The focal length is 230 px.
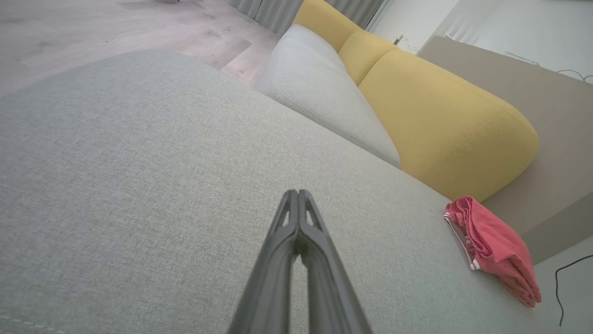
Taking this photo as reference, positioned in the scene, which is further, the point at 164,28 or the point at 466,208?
the point at 164,28

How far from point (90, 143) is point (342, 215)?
11.62 inches

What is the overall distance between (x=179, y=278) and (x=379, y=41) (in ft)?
6.275

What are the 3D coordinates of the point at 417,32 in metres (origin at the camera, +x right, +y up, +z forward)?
(0.991, 1.024, 1.790)

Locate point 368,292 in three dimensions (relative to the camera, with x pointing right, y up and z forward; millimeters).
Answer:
(82, -149, 248)

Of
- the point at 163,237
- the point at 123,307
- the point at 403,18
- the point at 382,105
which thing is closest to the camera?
the point at 123,307

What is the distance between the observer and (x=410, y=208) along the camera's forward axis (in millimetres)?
425

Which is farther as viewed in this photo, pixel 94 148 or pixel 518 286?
pixel 518 286

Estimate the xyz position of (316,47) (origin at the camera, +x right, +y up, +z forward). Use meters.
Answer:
(0.151, 0.804, 1.610)

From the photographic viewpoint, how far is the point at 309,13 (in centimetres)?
244.2

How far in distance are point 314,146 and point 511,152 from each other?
681 millimetres

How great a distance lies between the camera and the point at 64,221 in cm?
16.1

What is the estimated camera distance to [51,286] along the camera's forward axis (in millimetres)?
137

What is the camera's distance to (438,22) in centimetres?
160.0

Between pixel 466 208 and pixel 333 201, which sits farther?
pixel 466 208

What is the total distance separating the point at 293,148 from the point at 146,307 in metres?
0.268

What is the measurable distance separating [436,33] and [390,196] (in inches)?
68.67

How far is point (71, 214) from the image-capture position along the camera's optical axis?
166mm

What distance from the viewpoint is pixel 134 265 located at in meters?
0.166

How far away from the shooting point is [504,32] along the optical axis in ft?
4.340

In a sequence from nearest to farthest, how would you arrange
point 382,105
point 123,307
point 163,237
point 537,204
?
1. point 123,307
2. point 163,237
3. point 537,204
4. point 382,105

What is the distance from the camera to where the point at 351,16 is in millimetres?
3193

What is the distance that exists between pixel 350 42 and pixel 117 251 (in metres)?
2.473
